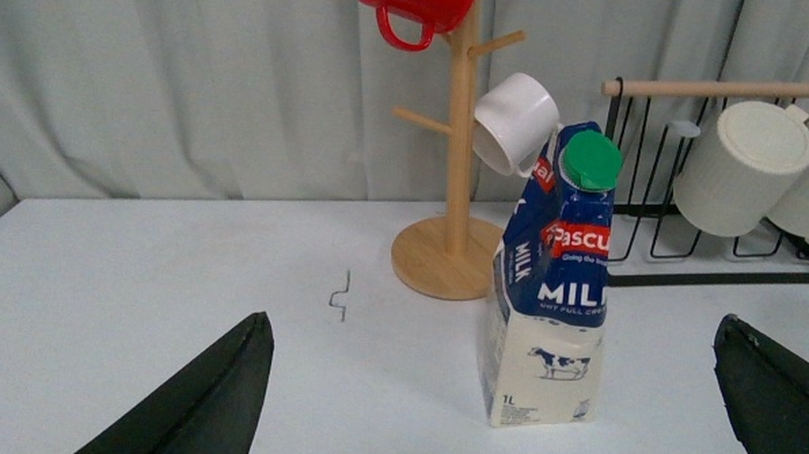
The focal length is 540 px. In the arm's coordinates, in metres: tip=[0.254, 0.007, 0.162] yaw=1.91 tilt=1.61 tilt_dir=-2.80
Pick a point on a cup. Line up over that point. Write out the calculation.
Cup: at (517, 115)
Spot straight below the gripper: below the picture
Offset right in the picture ~ 0.066 m
Offset up in the picture ~ 0.366 m
Picture right, in the arm's axes = (cos(yaw), sin(yaw)) = (cos(1.91), sin(1.91)) = (-0.333, 0.943)
Picture up, in the arm's axes = (-sin(yaw), cos(yaw)) = (-0.943, -0.333)
Move = offset right * picture right + offset up * picture up = 0.066 * (-0.333, 0.943) + 0.366 * (-0.943, -0.333) = (-0.367, -0.060) m
New position = tip + move = (0.254, 0.007) + (-0.367, -0.060) = (-0.113, -0.053) m
Distance to move = sqrt((-0.367)**2 + (-0.060)**2) = 0.372 m
Already lined up (within 0.02 m)? 0.372 >= 0.02, so no
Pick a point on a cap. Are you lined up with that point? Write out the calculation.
Cap: at (592, 161)
Spot straight below the gripper: below the picture
Offset right in the picture ~ 0.076 m
Offset up in the picture ~ 0.181 m
Picture right, in the arm's axes = (cos(yaw), sin(yaw)) = (cos(1.91), sin(1.91)) = (-0.333, 0.943)
Picture up, in the arm's axes = (-sin(yaw), cos(yaw)) = (-0.943, -0.333)
Move = offset right * picture right + offset up * picture up = 0.076 * (-0.333, 0.943) + 0.181 * (-0.943, -0.333) = (-0.196, 0.011) m
New position = tip + move = (0.254, 0.007) + (-0.196, 0.011) = (0.058, 0.018) m
Distance to move = sqrt((-0.196)**2 + 0.011**2) = 0.196 m
Lined up (within 0.02 m)? 0.196 >= 0.02, so no
